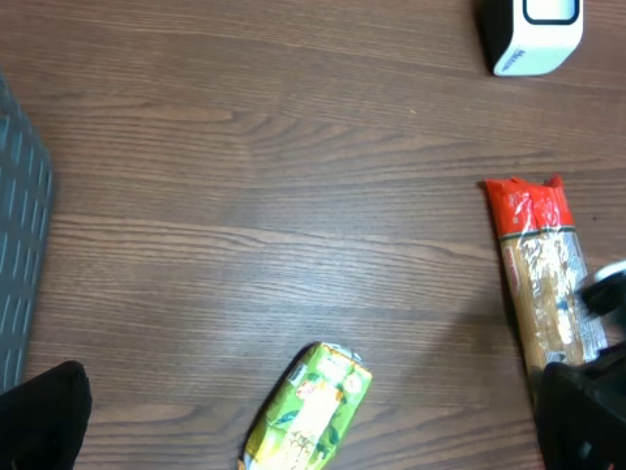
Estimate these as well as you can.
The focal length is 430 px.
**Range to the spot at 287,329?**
around 394 mm

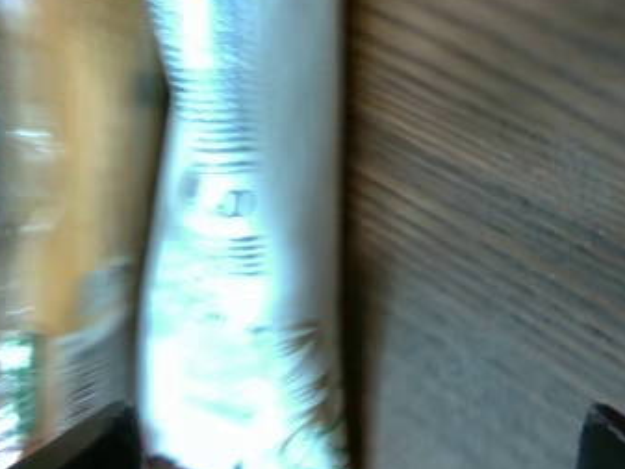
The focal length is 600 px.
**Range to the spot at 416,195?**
around 145 mm

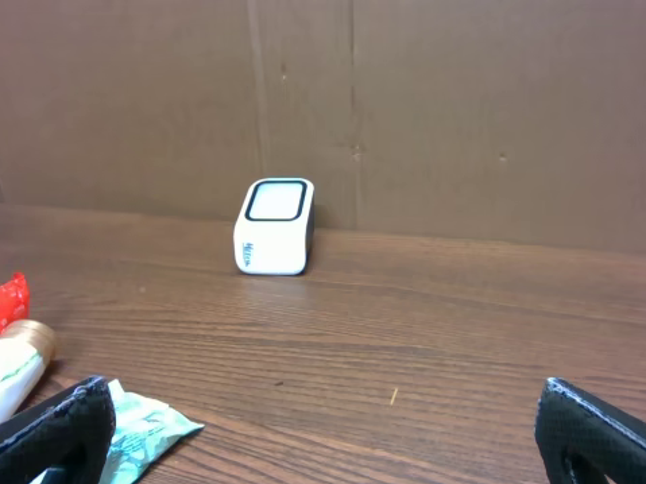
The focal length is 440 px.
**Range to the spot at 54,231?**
around 726 mm

